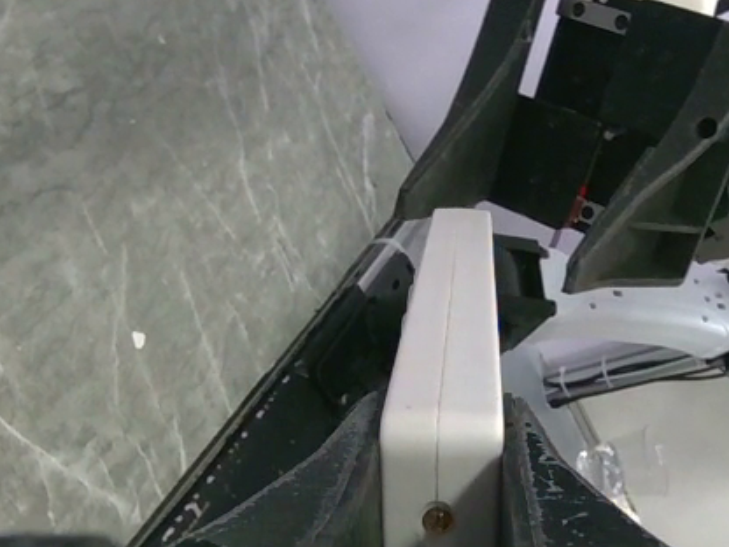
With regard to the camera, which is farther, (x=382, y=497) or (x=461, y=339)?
(x=461, y=339)

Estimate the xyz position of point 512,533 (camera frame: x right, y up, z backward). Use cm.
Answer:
(1.6, -2.8, -7.8)

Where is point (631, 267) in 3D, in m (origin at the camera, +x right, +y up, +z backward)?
(0.100, 0.003, -0.273)

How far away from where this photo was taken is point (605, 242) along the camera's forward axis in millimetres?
249

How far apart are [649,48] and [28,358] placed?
0.316 m

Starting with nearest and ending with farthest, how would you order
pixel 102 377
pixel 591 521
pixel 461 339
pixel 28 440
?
1. pixel 591 521
2. pixel 461 339
3. pixel 28 440
4. pixel 102 377

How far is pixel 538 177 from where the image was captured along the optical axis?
326 millimetres

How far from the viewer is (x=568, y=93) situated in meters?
0.325

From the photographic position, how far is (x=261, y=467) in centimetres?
48.3

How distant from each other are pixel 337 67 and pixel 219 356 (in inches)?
13.86

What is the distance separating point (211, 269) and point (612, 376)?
0.538 meters

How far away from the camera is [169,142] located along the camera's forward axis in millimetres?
515

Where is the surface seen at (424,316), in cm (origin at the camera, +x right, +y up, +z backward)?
(1.3, -0.9, -15.7)

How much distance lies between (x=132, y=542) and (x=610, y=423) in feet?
2.728

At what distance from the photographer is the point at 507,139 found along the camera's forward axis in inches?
13.00

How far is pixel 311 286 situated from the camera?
23.09 inches

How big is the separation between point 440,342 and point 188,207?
38.9 centimetres

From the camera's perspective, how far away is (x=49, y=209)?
42.6 centimetres

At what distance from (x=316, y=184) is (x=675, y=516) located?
2.914 ft

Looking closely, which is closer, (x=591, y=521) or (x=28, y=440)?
(x=591, y=521)

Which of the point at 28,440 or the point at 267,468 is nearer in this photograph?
the point at 28,440

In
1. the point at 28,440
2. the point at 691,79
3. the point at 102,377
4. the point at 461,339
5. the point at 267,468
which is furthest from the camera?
the point at 267,468

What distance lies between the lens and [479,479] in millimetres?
95
